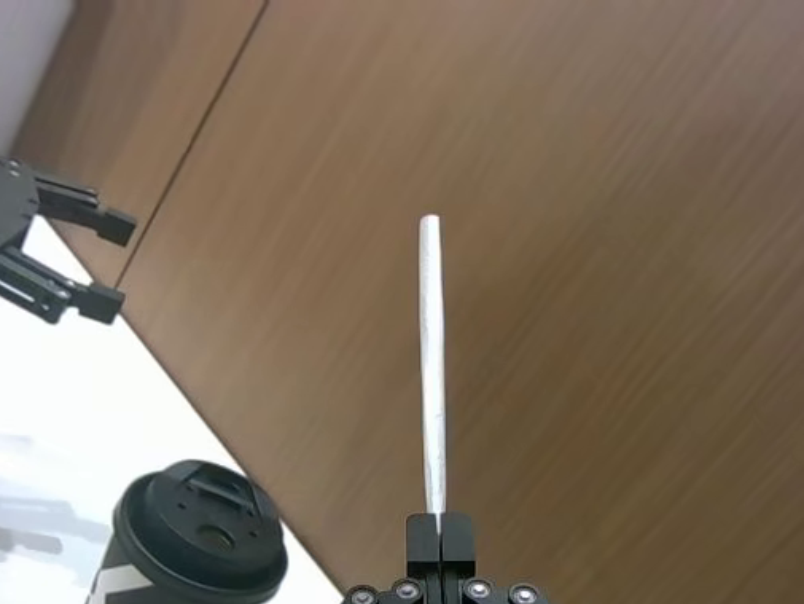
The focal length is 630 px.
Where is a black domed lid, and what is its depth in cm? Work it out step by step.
Pixel: (198, 526)
Opposite edges: (125, 495), (285, 567)
Apparent span = √((285 - 125)² + (567 - 495)²) = 175 px
Physical span ≈ 8.5 cm
Distance from the camera = focal length × physical span / apparent span = 630 × 8.5 / 175 = 30.6 cm
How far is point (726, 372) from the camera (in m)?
0.368
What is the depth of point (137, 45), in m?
0.719
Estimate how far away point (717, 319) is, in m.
0.374
